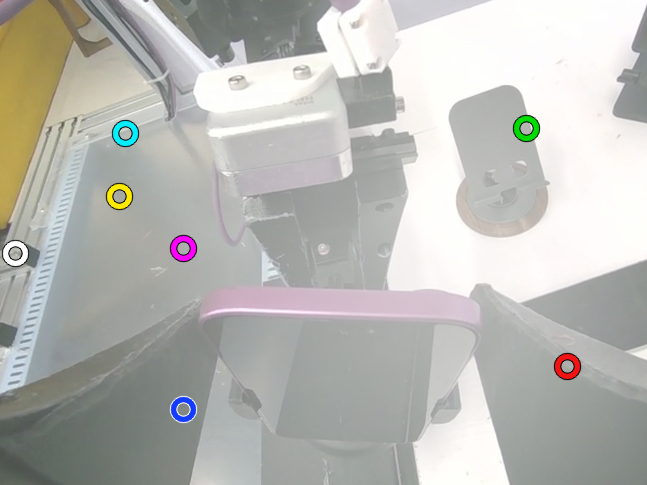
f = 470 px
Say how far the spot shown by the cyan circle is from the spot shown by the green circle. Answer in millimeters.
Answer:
658 millimetres
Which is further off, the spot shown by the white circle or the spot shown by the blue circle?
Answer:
the spot shown by the white circle
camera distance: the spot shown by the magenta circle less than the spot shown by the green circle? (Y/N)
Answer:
N
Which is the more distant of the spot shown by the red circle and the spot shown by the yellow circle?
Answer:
the spot shown by the yellow circle
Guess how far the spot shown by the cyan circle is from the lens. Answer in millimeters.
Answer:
809 millimetres
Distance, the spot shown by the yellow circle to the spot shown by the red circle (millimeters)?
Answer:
749 millimetres
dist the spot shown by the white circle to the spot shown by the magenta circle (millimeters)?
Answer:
284 millimetres
